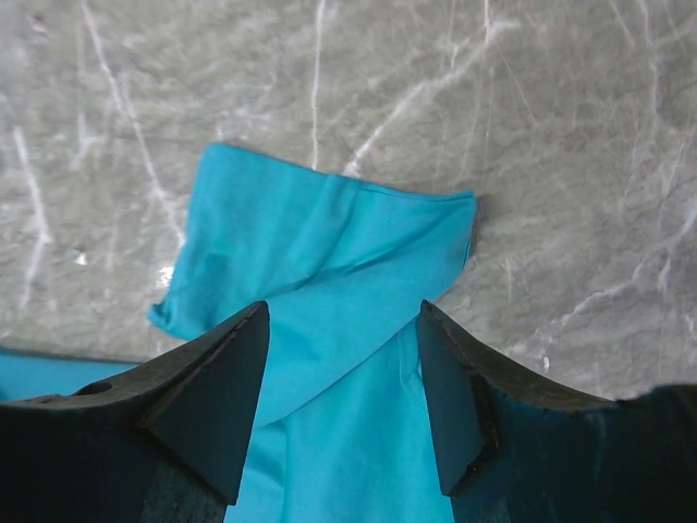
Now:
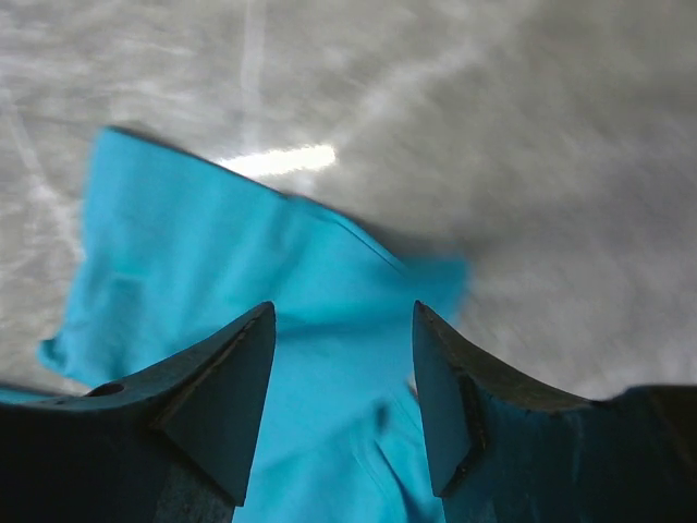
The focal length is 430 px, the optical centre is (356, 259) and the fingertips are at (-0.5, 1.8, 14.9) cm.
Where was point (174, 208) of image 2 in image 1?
[258, 195]
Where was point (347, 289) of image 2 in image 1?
[391, 233]
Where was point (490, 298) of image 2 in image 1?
[491, 234]
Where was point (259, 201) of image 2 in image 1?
[321, 184]
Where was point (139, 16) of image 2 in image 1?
[239, 68]
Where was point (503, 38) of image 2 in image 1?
[486, 62]
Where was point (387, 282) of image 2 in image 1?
[420, 224]
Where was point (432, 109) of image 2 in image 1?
[439, 109]
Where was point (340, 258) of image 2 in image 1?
[383, 215]
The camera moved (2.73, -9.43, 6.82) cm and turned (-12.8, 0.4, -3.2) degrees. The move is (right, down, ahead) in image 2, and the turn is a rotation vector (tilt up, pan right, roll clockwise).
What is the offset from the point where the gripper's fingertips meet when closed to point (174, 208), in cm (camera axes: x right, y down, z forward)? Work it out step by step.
In image 1: (258, 195)
Lens distortion: small
With the camera's turn undone = (258, 195) rotated by (12.8, -0.4, 3.2) degrees = (255, 85)
Shift in y = 85 - 208 = -123 px
Pixels from centre = 85 - 259 = -174 px
Depth = (focal length * move down - pixels from centre * move ahead) / shift = (430 * (-9.43) - (-174) * 6.82) / (-123) = (-4054.9 - (-1186.68)) / (-123) = -2868.22 / (-123) = 23.3 cm
Right of the camera = (x - centre x) * depth / focal length = (174 - 356) * 23.3 / 430 = -9.9 cm
Down from the camera = (y - centre y) * depth / focal length = (208 - 259) * 23.3 / 430 = -2.8 cm
Offset = (right, down, depth) - fingertips = (-9.9, -2.8, 23.3) - (-0.5, 1.8, 14.9) = (-9.4, -4.6, 8.4) cm
Would the fingertips close on that exact spot? no
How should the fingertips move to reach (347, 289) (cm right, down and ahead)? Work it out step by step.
In image 1: (391, 233)
Lens distortion: small
With the camera's turn undone = (391, 233) rotated by (12.8, -0.4, 3.2) degrees = (393, 136)
Shift in y = 136 - 289 = -153 px
Pixels from centre = 136 - 259 = -123 px
Depth = (focal length * move down - pixels from centre * move ahead) / shift = (430 * (-9.43) - (-123) * 6.82) / (-153) = (-4054.9 - (-838.86)) / (-153) = -3216.04 / (-153) = 21.0 cm
Right of the camera = (x - centre x) * depth / focal length = (347 - 356) * 21.0 / 430 = -0.4 cm
Down from the camera = (y - centre y) * depth / focal length = (289 - 259) * 21.0 / 430 = 1.5 cm
Offset = (right, down, depth) - fingertips = (-0.4, 1.5, 21.0) - (-0.5, 1.8, 14.9) = (0.1, -0.3, 6.1) cm
Would the fingertips close on that exact spot? no
